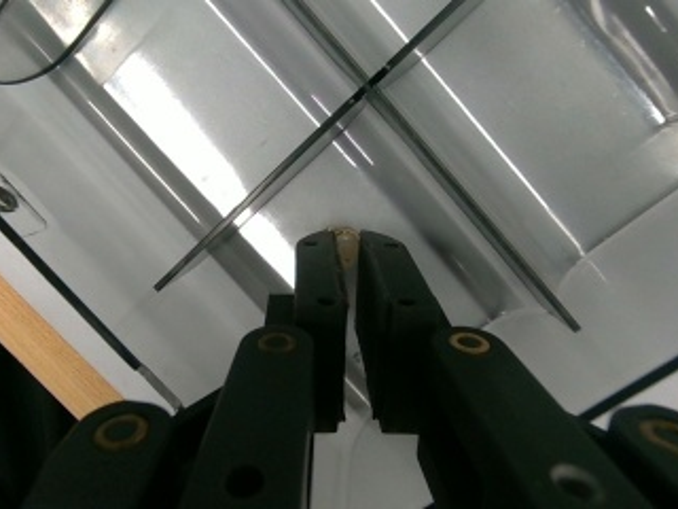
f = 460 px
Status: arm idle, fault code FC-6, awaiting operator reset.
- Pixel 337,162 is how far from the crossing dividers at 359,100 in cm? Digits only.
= 1.5
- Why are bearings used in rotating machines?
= They reduce friction and support the moving parts so they turn smoothly.
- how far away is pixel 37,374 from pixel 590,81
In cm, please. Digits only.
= 18.5
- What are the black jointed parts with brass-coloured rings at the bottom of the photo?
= Gripper fingers
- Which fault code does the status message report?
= FC-6
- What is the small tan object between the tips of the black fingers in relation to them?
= It is held or sits between the two black fingertips.
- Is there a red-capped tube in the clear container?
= No, there is no red-capped tube in view.
